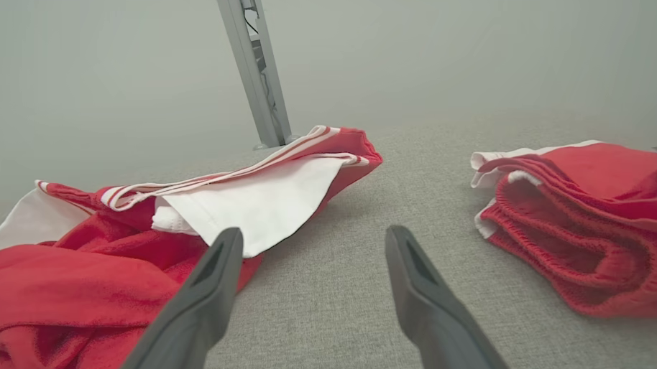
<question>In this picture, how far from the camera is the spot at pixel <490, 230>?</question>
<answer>23.7 centimeters, roughly.</answer>
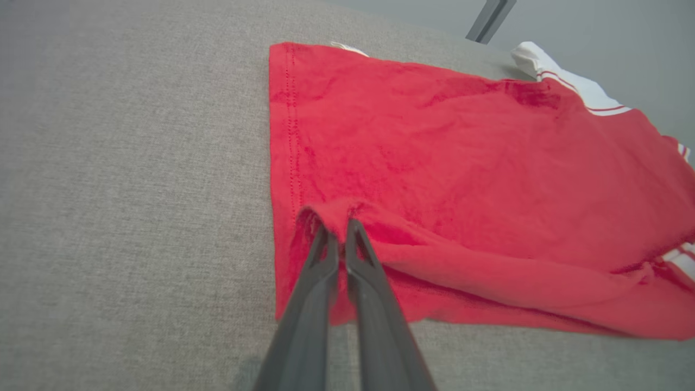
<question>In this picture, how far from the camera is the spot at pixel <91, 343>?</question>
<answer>10.9 centimeters, roughly.</answer>
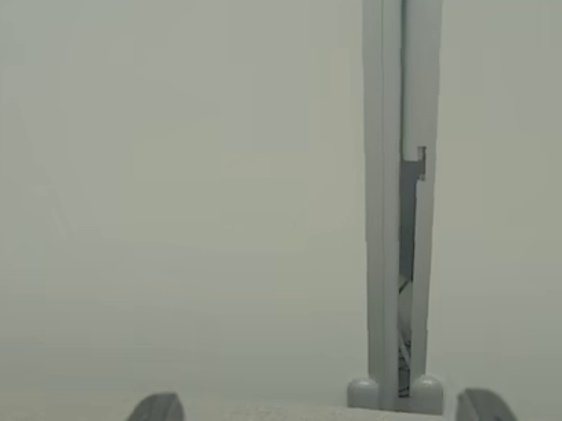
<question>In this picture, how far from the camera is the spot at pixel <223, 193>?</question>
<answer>75.6 centimeters, roughly.</answer>
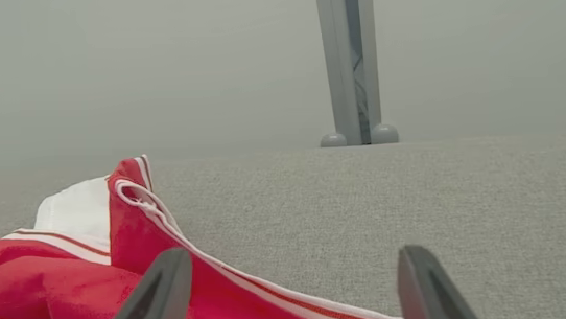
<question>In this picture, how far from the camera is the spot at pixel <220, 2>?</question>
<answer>69.6 centimeters, roughly.</answer>
